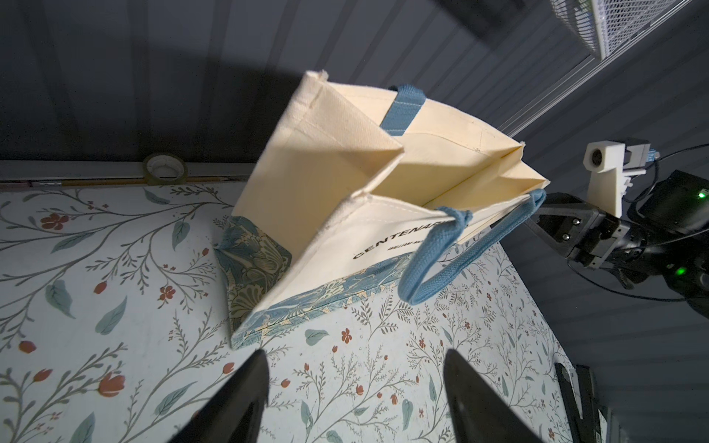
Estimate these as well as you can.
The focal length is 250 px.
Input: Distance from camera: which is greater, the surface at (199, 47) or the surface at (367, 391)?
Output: The surface at (367, 391)
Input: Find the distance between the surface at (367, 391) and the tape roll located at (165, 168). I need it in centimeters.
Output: Approx. 36.0 centimeters
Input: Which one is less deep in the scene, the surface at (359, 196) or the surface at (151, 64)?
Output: The surface at (359, 196)
